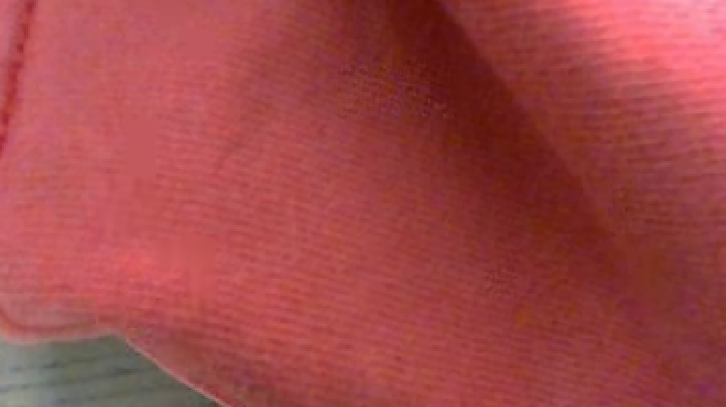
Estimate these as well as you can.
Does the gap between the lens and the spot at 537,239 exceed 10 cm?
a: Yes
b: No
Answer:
b
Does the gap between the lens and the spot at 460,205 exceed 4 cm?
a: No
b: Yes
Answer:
b
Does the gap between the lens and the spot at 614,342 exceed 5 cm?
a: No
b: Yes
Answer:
b
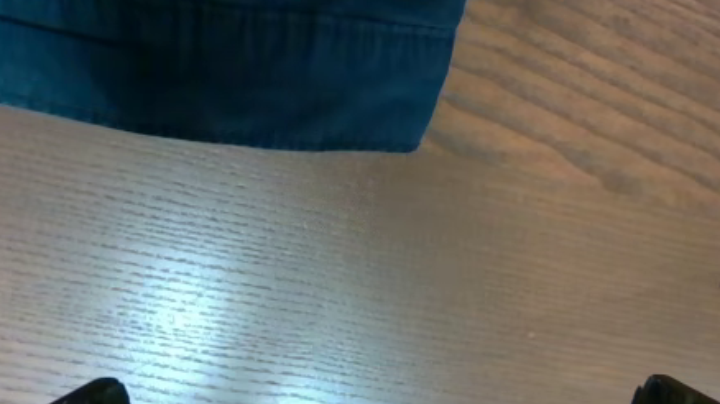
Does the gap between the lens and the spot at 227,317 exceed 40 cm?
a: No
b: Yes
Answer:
a
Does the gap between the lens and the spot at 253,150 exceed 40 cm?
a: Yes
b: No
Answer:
b
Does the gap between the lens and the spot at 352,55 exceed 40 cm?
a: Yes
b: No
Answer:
b
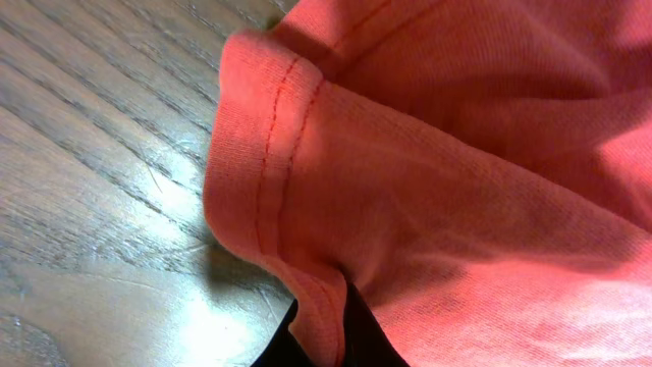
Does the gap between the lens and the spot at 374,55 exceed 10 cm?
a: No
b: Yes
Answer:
a
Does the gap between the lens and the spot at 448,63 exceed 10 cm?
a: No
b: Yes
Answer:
a
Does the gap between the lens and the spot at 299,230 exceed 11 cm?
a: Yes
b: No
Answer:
b
